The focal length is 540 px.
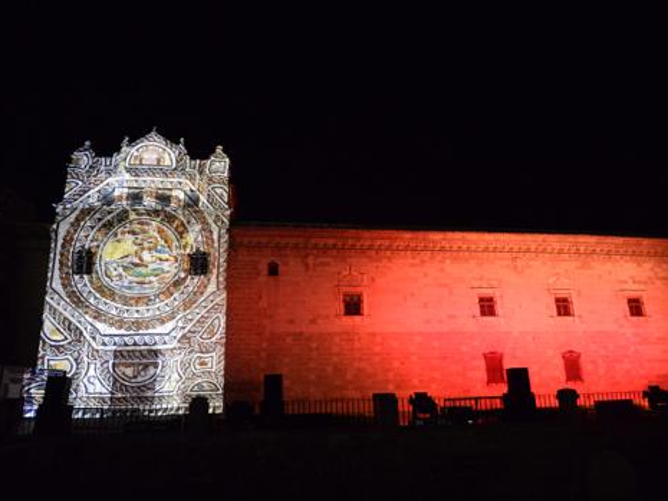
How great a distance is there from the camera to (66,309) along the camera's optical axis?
18953mm

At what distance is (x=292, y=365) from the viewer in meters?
20.6

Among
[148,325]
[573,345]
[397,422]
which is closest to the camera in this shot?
[397,422]

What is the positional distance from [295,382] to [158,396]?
4.97 m

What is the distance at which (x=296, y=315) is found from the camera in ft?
69.6

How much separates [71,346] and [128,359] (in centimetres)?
202

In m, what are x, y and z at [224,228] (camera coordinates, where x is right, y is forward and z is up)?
(-4.16, 20.53, 0.82)

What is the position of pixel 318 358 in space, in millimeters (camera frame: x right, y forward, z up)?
(-614, 20804, -4143)

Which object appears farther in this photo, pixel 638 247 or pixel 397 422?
pixel 638 247

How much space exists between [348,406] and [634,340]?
12691 millimetres

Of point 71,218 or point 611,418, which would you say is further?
point 71,218

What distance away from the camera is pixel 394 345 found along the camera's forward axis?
21.5 metres

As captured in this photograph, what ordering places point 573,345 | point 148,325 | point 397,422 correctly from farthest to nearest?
point 573,345 → point 148,325 → point 397,422

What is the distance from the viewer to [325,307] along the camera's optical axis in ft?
70.3

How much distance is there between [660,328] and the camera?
23458 mm

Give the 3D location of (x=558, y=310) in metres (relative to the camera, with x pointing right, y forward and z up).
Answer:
(9.39, 22.90, -2.53)

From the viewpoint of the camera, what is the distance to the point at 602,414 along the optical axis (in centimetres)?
1510

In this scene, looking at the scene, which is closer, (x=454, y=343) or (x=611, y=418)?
(x=611, y=418)

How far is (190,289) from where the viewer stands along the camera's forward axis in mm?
19601

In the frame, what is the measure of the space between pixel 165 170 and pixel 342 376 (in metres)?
10.4

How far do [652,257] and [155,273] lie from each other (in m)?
21.3

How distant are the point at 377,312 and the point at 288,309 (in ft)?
11.7

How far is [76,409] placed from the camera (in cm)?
1673
